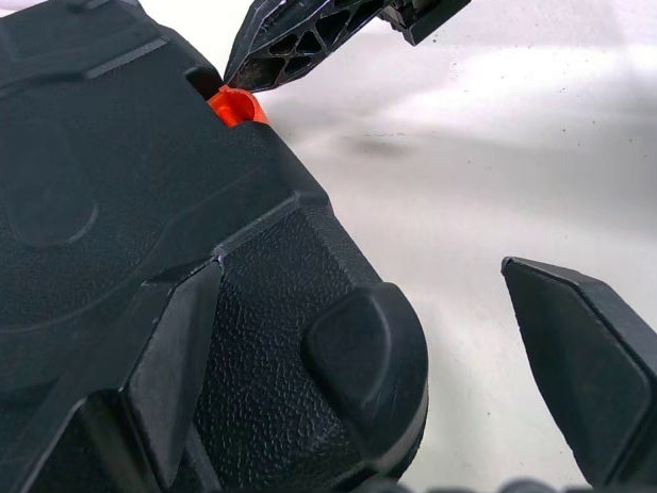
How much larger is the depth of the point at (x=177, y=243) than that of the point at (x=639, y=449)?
52 millimeters
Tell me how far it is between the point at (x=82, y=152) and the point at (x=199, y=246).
58 millimeters
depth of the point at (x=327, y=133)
208 millimeters
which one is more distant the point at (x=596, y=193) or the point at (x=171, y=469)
the point at (x=596, y=193)
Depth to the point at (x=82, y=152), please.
135 millimeters
